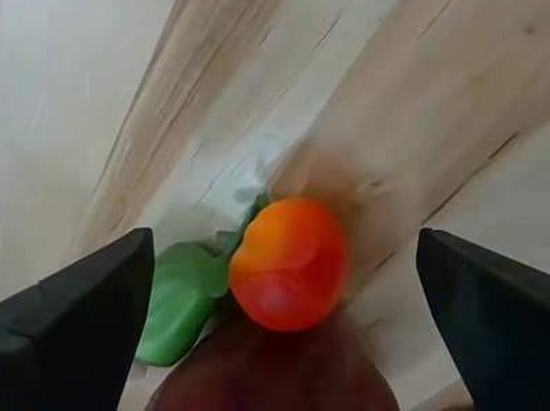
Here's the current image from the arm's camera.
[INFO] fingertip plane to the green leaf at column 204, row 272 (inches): 0.5
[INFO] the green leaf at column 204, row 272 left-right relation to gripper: left
